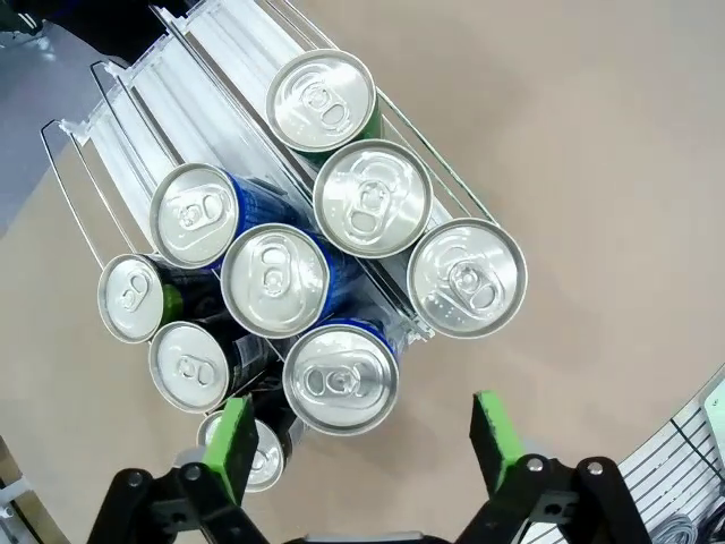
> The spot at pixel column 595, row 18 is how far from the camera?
I'd estimate 0.280m.
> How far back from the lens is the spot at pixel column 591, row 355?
Somewhere near 0.298m.
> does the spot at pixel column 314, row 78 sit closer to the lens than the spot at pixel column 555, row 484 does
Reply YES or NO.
NO.
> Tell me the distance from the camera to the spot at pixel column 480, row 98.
The depth is 0.298m.
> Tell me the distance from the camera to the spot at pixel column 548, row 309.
The depth is 0.301m.
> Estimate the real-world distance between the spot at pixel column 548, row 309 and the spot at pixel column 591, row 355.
Estimated: 0.058m.
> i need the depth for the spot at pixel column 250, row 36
It's 0.313m away.
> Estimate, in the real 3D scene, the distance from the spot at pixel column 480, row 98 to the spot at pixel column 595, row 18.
About 0.154m apart.
